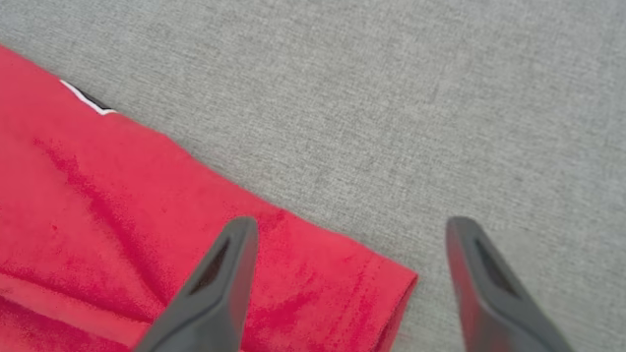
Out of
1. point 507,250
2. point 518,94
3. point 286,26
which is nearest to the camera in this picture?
point 507,250

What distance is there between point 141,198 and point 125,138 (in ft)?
0.096

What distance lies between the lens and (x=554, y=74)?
8.39 inches

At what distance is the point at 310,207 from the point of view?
198 mm

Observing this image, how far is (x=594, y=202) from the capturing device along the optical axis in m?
0.188

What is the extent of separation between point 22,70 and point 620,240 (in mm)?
273

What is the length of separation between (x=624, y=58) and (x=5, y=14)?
1.005ft

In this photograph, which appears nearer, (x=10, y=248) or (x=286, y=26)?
(x=10, y=248)

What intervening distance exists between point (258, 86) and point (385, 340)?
0.409ft

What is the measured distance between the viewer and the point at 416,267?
7.28 inches

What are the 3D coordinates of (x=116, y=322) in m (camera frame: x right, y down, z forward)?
(-0.073, 0.055, 0.180)

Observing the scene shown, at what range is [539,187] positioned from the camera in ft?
0.630

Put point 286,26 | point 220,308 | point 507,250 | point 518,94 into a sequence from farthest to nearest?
point 286,26 > point 518,94 > point 507,250 > point 220,308

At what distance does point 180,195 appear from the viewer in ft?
0.657

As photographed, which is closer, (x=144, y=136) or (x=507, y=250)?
(x=507, y=250)

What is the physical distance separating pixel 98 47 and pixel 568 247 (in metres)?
0.231

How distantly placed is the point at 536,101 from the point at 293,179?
0.369ft

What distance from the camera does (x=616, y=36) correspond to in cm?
21.9

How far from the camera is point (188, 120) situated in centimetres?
22.0

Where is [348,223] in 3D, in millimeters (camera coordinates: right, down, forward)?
(15, 19, 194)

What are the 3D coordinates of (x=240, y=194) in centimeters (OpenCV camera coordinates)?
(-3.0, 0.7, 19.9)

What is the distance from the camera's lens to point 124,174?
207mm

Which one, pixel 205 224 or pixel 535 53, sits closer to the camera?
pixel 205 224
